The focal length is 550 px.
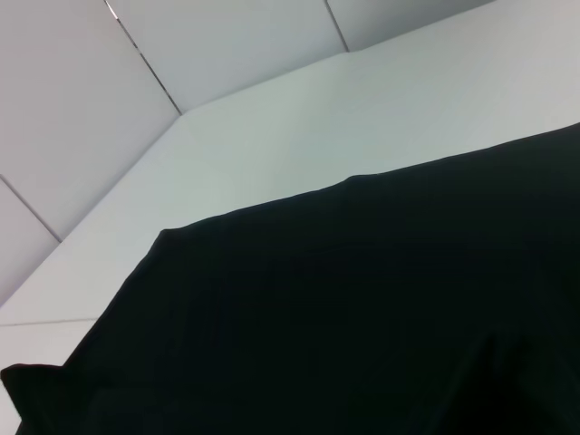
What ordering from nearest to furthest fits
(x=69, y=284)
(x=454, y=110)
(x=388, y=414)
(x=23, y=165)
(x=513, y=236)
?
(x=388, y=414) → (x=513, y=236) → (x=454, y=110) → (x=69, y=284) → (x=23, y=165)

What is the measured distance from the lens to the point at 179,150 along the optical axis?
1.008 m

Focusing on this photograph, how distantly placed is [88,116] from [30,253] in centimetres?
27.2

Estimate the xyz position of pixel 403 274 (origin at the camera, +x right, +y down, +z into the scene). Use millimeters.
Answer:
(85, 43, 433)

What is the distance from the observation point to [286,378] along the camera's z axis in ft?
1.340

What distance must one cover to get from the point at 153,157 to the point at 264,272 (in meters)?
0.617

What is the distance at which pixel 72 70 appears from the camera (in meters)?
0.996

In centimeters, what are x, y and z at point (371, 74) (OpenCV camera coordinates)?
(11.5, -22.0, 83.8)

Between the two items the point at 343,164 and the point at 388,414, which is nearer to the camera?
the point at 388,414

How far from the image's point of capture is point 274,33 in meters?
1.018

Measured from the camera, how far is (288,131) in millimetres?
816

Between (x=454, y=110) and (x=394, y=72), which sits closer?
(x=454, y=110)

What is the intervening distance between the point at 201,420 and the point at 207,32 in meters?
0.820

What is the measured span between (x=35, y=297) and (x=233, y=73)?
565mm

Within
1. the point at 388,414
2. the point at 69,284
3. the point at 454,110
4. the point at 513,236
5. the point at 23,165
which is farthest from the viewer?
the point at 23,165

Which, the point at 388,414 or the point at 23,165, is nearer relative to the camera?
the point at 388,414

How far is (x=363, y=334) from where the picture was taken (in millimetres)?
405

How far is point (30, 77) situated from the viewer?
0.932 m

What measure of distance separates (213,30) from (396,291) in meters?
0.784

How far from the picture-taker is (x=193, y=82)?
3.742ft

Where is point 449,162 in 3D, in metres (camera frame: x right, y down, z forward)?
(0.146, -0.054, 0.524)

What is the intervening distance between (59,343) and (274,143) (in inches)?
15.28

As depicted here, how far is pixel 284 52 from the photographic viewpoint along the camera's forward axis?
1037 mm
